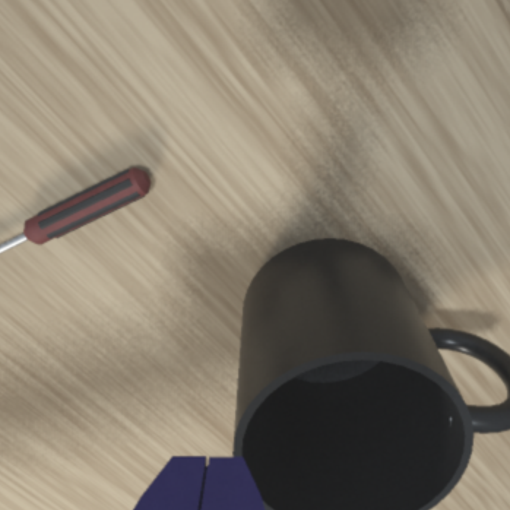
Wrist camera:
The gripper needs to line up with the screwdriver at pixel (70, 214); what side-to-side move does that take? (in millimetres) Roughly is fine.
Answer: left 69
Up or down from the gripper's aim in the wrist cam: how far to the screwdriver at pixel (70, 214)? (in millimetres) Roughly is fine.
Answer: up 23
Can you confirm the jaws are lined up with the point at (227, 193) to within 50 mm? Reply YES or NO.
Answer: YES
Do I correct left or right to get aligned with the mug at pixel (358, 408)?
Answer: right
